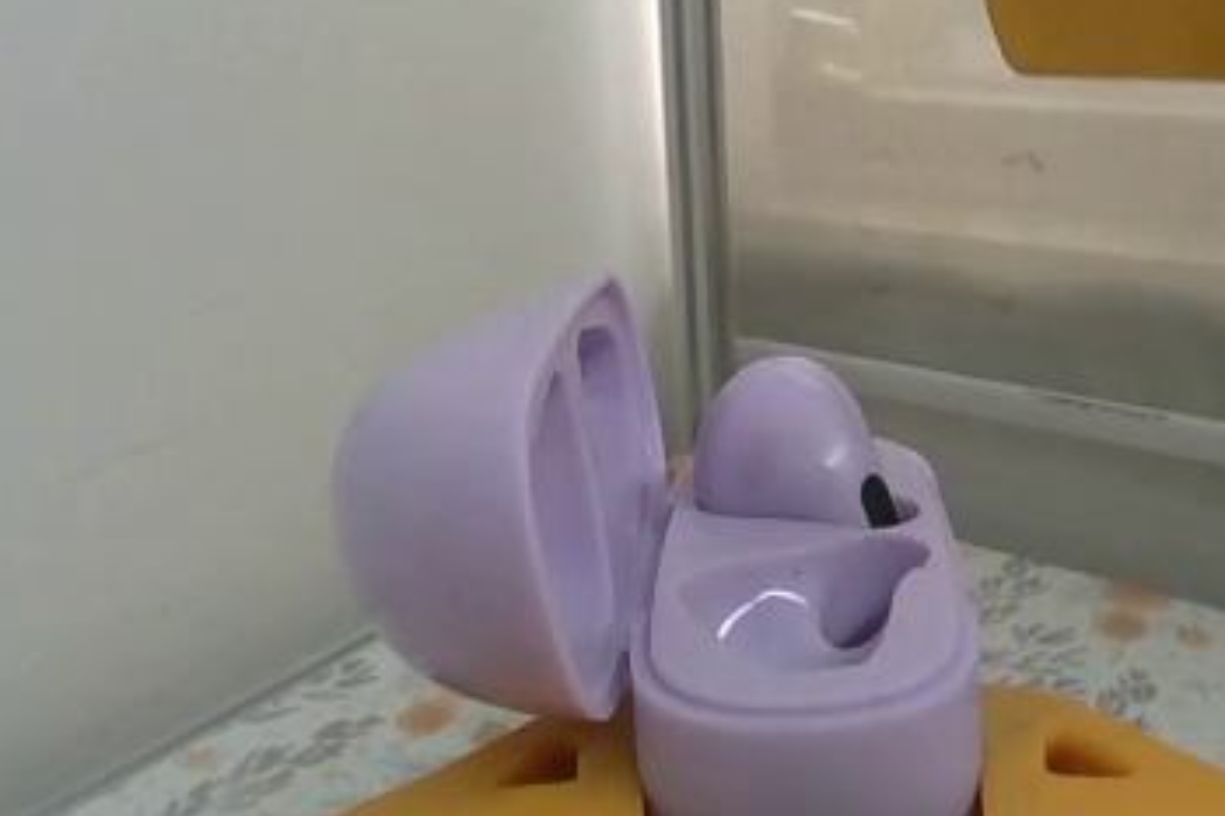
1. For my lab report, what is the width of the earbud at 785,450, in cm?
1.3
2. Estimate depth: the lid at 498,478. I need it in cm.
7.6
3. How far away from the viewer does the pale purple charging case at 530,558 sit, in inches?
2.9
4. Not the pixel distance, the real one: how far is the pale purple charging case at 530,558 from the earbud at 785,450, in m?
0.029
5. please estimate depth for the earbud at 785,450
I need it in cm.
10.0
